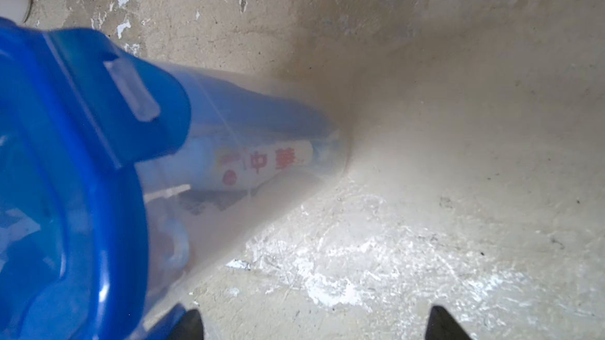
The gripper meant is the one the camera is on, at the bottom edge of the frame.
Operator: how far should the hand go to the side and up or down to be in front of the blue clip lid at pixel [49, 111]
Use inches.
Robot: Left: 2.1 inches / up: 2.3 inches
Operator: Where along the depth axis is the blue clip lid, counting from the camera? Use inches.
Robot: 2.7 inches
